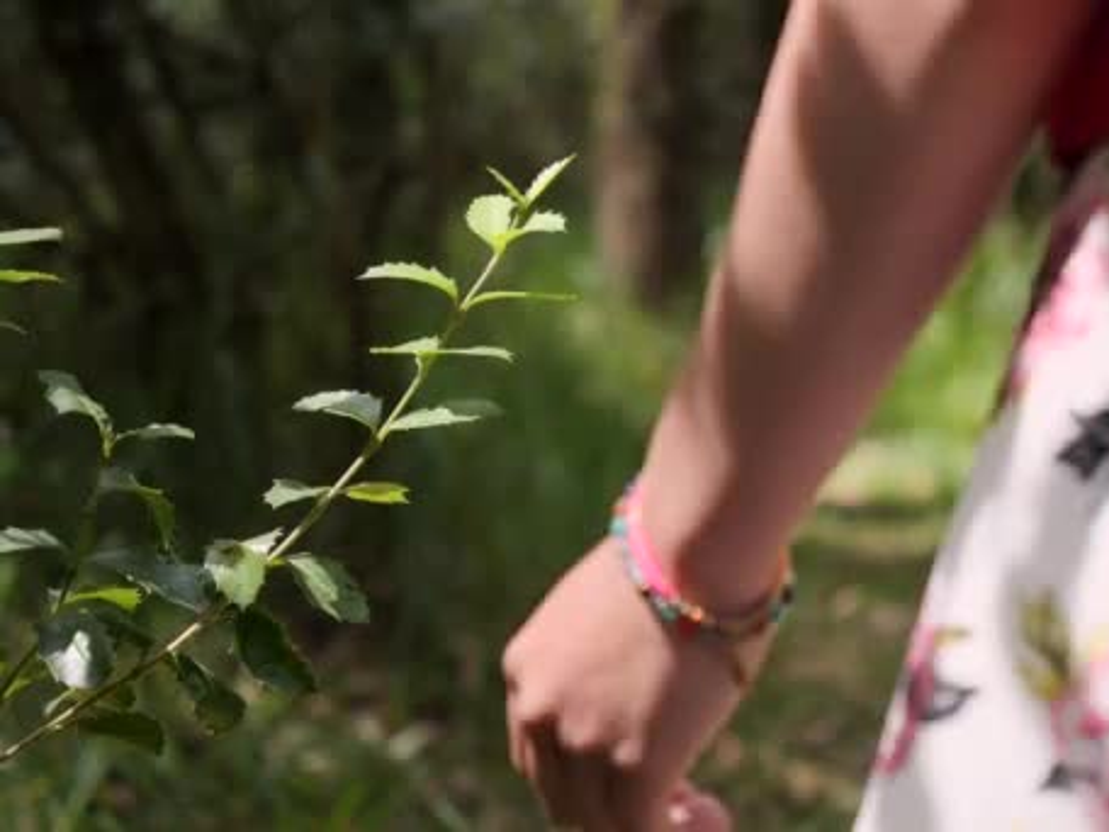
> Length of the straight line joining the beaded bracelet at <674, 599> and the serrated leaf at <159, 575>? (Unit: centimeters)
Around 16.4 cm.
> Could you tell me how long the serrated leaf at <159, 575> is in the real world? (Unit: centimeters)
Around 3.8 cm.
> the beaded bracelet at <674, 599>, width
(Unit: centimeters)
Around 5.7 cm.
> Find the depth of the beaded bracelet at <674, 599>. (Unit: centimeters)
Around 108.6 cm.
